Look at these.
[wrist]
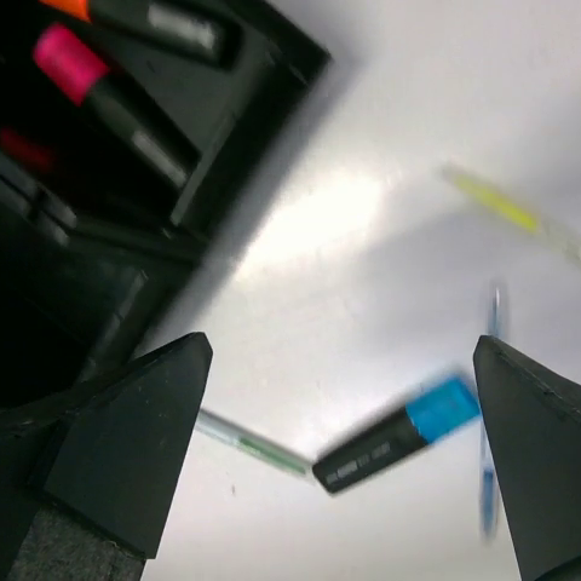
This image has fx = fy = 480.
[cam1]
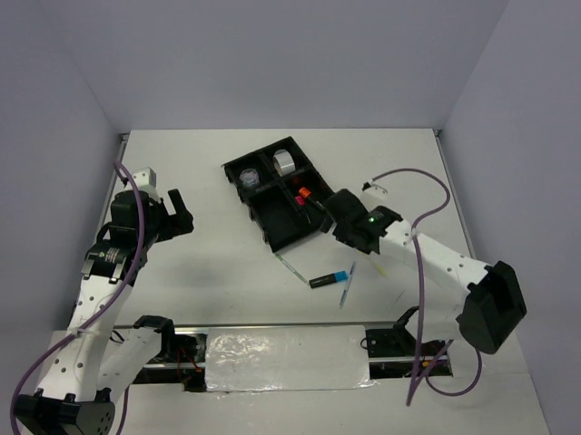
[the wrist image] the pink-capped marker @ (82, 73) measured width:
3.7 centimetres
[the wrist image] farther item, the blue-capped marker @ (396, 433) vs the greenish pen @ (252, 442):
the greenish pen
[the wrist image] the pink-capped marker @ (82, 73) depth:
24.4 centimetres
